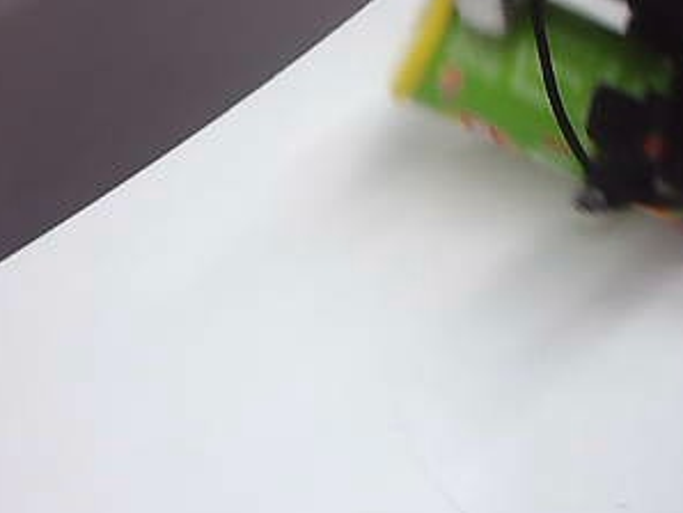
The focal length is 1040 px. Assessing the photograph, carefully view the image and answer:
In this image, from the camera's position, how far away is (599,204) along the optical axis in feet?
1.397

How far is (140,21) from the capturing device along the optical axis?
97.2 cm

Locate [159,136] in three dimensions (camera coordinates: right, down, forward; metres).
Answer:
(-0.184, -0.123, 1.106)

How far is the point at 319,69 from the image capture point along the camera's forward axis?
0.529m

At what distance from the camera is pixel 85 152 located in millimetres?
1046

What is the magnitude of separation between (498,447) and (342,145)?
0.167 m

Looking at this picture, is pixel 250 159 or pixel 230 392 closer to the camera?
pixel 230 392

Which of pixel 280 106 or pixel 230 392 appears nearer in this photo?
pixel 230 392

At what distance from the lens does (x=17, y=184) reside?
100.6 centimetres

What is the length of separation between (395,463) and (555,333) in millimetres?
94

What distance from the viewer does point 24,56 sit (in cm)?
91.0

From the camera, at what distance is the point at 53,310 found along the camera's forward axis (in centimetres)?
46.5

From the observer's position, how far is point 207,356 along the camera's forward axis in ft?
1.489

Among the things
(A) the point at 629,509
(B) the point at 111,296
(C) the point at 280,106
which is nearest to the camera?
(A) the point at 629,509

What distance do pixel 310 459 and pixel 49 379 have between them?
0.113m

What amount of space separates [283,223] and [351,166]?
0.147 ft

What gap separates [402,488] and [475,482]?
1.20 inches

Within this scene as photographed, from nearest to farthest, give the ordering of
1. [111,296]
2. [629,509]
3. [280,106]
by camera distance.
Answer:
[629,509], [111,296], [280,106]

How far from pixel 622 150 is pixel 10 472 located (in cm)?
27.0

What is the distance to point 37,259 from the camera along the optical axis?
47.7cm

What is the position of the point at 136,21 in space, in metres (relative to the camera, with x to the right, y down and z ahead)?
(-0.180, -0.209, 0.968)

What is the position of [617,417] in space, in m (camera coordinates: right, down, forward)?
(0.119, 0.070, 0.437)
